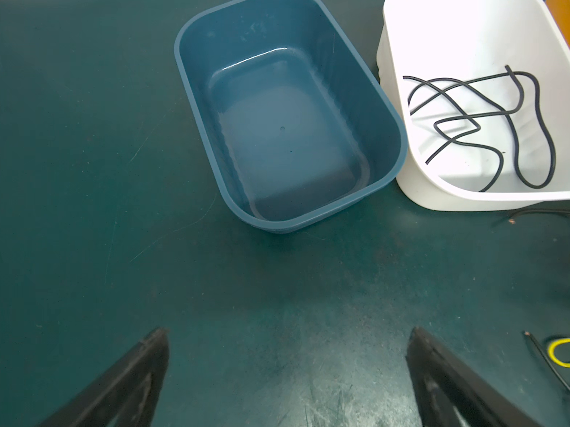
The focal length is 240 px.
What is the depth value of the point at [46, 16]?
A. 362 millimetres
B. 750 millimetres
A.
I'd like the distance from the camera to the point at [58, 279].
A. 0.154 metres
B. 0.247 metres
B.
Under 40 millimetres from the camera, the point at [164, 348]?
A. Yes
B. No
B.
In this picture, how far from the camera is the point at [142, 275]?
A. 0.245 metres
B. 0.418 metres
A.
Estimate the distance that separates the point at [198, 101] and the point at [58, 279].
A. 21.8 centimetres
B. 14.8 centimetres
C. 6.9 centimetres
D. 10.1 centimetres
A.
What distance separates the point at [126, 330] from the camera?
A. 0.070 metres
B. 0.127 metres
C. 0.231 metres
C.
